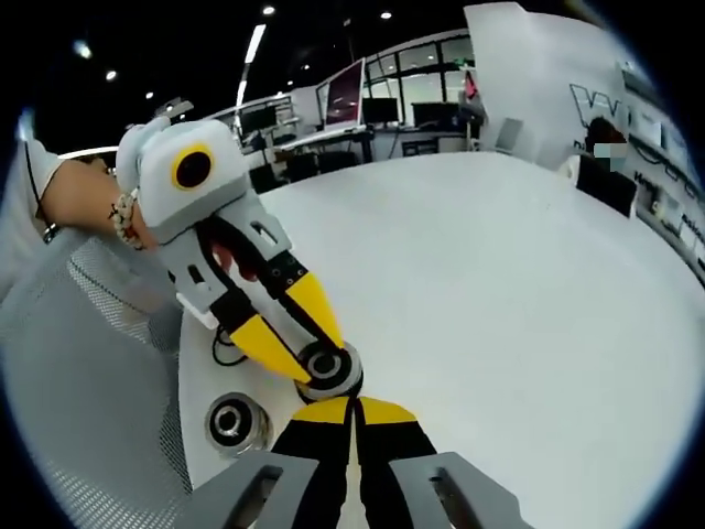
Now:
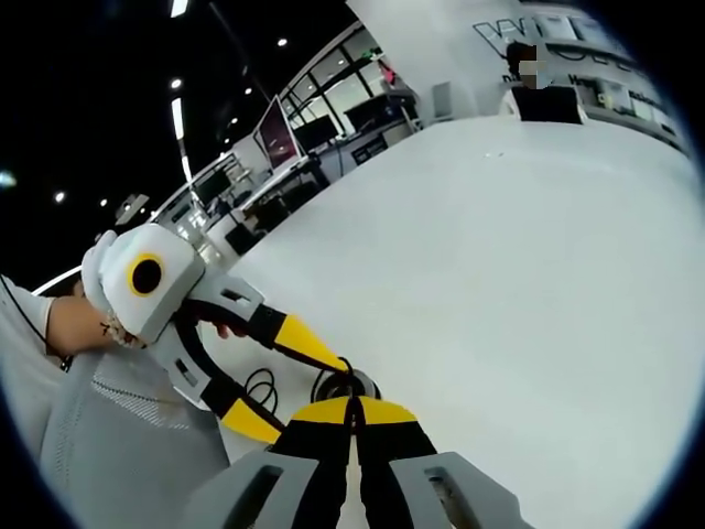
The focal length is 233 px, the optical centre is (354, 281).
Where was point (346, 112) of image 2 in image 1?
[413, 104]
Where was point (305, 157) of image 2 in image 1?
[363, 126]
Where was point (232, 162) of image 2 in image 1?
[286, 105]
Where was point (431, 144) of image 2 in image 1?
[485, 169]
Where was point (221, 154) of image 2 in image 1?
[279, 93]
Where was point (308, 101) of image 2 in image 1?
[383, 79]
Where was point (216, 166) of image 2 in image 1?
[269, 102]
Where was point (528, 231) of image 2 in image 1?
[549, 287]
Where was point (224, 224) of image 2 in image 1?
[253, 158]
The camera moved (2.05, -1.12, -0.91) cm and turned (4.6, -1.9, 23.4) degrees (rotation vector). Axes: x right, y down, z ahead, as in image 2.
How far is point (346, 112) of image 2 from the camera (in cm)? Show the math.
Match in image 1: (413, 104)
Lens distortion: too large to triangulate
Estimated depth ≈ 278.3 cm
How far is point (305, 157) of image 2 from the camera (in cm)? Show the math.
Match in image 1: (363, 126)
Lens distortion: too large to triangulate
Estimated depth ≈ 62.5 cm
